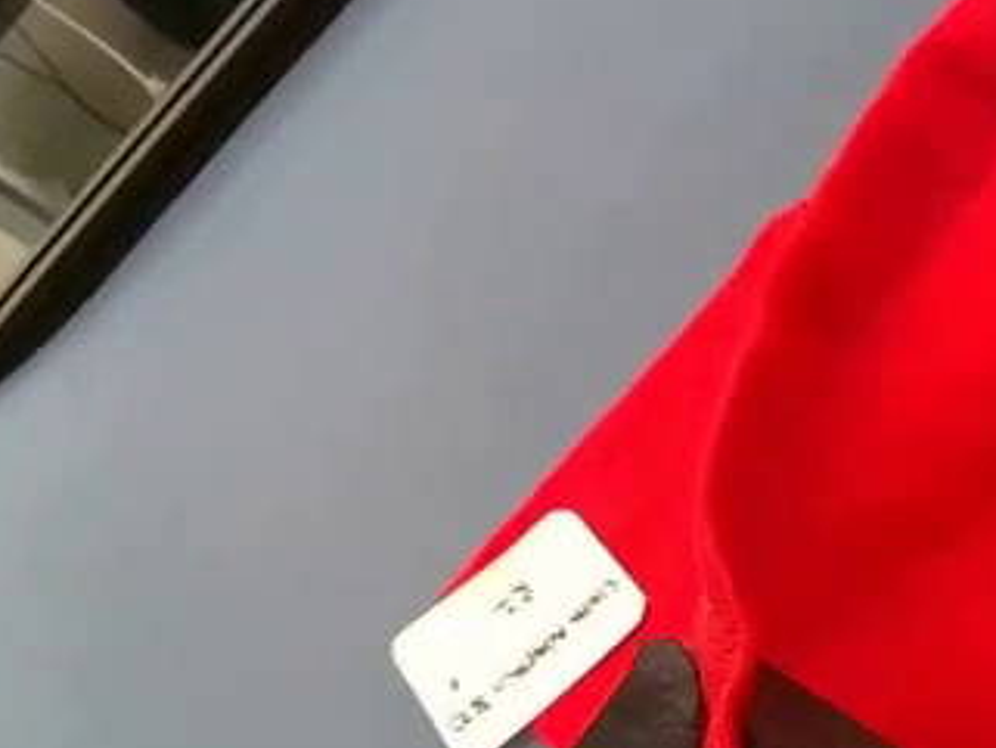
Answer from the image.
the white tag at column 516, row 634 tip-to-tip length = 6 centimeters.
